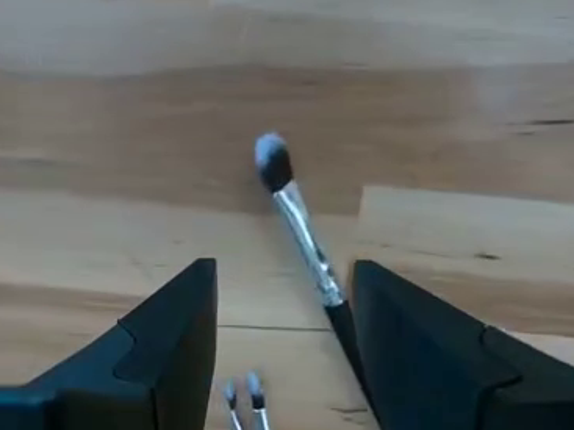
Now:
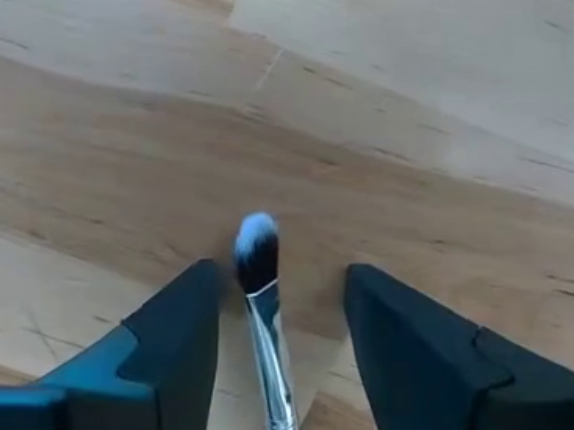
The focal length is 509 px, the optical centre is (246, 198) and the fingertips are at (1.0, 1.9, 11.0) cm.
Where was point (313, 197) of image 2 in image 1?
[306, 111]
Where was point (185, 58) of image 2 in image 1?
[183, 37]
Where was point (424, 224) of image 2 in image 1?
[397, 110]
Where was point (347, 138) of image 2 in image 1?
[321, 62]
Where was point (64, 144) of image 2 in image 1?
[117, 124]
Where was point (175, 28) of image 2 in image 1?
[170, 18]
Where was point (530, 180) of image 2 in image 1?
[470, 54]
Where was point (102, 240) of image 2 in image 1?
[166, 186]
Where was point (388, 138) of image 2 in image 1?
[352, 53]
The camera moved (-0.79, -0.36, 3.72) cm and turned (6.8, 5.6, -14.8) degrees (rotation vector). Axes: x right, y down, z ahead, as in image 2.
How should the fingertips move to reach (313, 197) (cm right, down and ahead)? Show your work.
In image 1: (306, 111)
Lens distortion: small
Without the rotation = (306, 111) rotated by (-6.8, -5.6, 14.8) degrees = (268, 184)
Shift in x = 268 - 313 = -45 px
Pixels from centre = 268 - 246 = 22 px
Depth = (focal length * move right - pixels from centre * move ahead) / shift = (509 * (-0.79) - 22 * 3.72) / (-45) = (-402.11 - 81.84) / (-45) = -483.95 / (-45) = 10.8 cm
Right of the camera = (x - centre x) * depth / focal length = (313 - 246) * 10.8 / 509 = 1.4 cm
Down from the camera = (y - centre y) * depth / focal length = (197 - 198) * 10.8 / 509 = 0.0 cm
Offset = (right, down, depth) - fingertips = (1.4, 0.0, 10.8) - (1.0, 1.9, 11.0) = (0.4, -1.9, -0.2) cm
Is that point where the fingertips would close? no
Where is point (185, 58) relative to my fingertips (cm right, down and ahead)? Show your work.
In image 1: (183, 37)
Lens distortion: small
Without the rotation = (183, 37) rotated by (-6.8, -5.6, 14.8) degrees = (170, 82)
Shift in y = 82 - 58 = 24 px
Pixels from centre = 82 - 198 = -116 px
Depth = (focal length * move down - pixels from centre * move ahead) / shift = (509 * (-0.36) - (-116) * 3.72) / 24 = (-183.24 - (-431.52)) / 24 = 248.28 / 24 = 10.3 cm
Right of the camera = (x - centre x) * depth / focal length = (185 - 246) * 10.3 / 509 = -1.2 cm
Down from the camera = (y - centre y) * depth / focal length = (58 - 198) * 10.3 / 509 = -2.8 cm
Offset = (right, down, depth) - fingertips = (-1.2, -2.8, 10.3) - (1.0, 1.9, 11.0) = (-2.2, -4.7, -0.7) cm
Is that point where the fingertips would close? no
